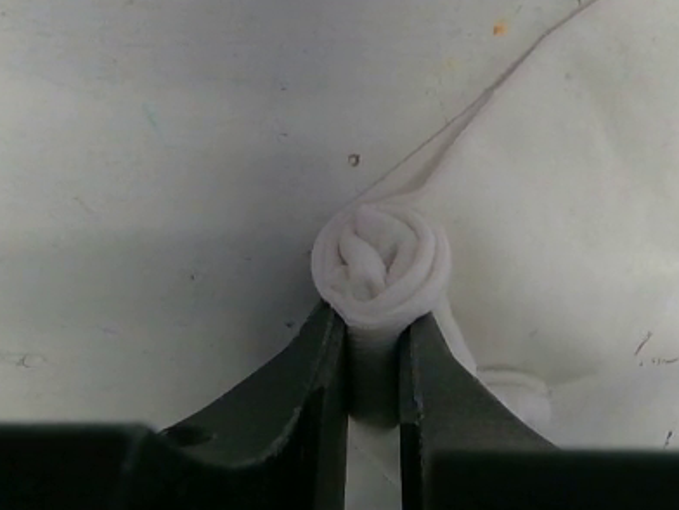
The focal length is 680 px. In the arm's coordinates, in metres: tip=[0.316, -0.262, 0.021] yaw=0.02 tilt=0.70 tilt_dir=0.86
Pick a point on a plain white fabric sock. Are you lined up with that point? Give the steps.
Plain white fabric sock: at (674, 124)
Spot straight below the gripper: (357, 289)
Gap right in the picture ≈ 0.086 m
Gap up in the picture ≈ 0.033 m
Picture right, in the arm's axes = (cos(yaw), sin(yaw)) = (cos(0.02), sin(0.02)) = (1.000, 0.020)
Picture up, in the arm's axes = (-sin(yaw), cos(yaw)) = (-0.020, 1.000)
Move = gap right × picture right + gap up × picture up = 0.086 × (1.000, 0.020) + 0.033 × (-0.020, 1.000) = (0.085, 0.035) m
Target = tip + move = (0.316, -0.262) + (0.085, 0.035) = (0.401, -0.227) m
Distance to move = √(0.085² + 0.035²) = 0.092 m
Lined up (within 0.02 m)? 0.092 ≥ 0.02, so no
